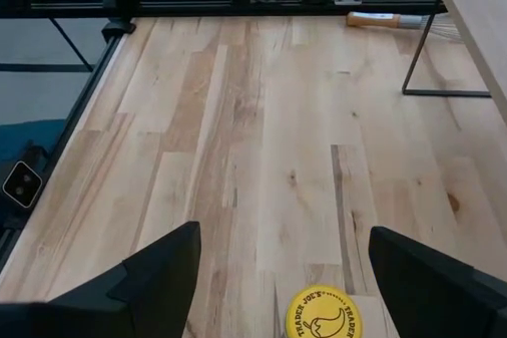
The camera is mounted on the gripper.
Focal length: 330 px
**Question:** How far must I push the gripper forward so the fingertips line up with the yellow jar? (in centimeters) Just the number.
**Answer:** 6.4

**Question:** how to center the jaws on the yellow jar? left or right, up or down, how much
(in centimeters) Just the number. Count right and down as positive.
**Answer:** 3.1, 9.8

